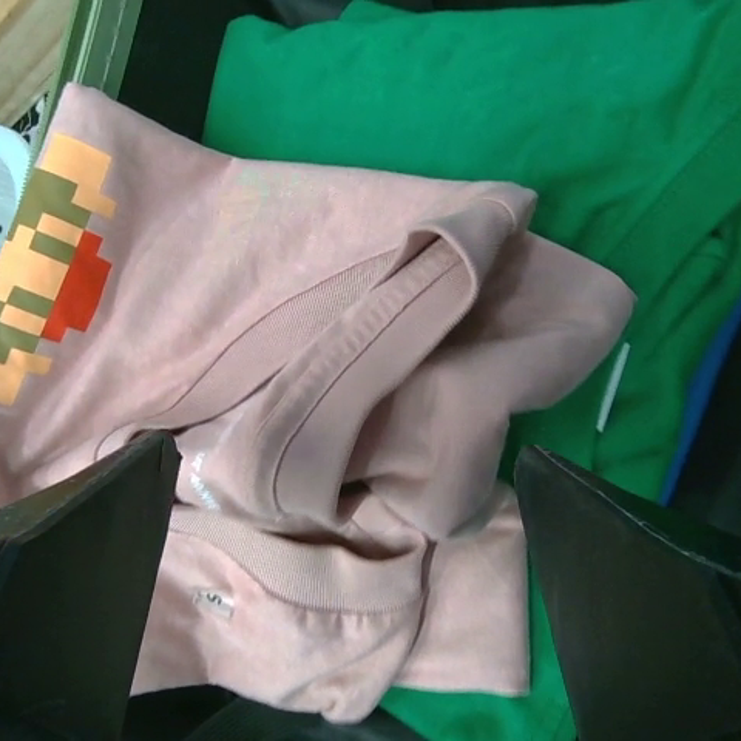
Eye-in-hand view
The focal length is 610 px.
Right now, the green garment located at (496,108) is 5.3 inches from the gripper tips.
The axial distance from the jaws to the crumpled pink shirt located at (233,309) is 2.9 inches.
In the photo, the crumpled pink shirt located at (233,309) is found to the left of the gripper.
